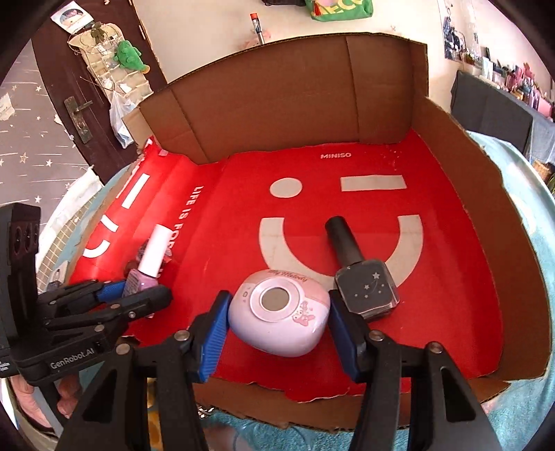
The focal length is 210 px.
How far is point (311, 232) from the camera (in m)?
0.17
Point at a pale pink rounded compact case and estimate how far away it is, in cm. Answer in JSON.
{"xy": [279, 312], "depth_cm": 9.5}
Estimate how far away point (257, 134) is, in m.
0.24
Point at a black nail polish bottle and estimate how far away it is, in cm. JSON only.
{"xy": [360, 277], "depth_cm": 11.6}
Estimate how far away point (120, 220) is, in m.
0.21
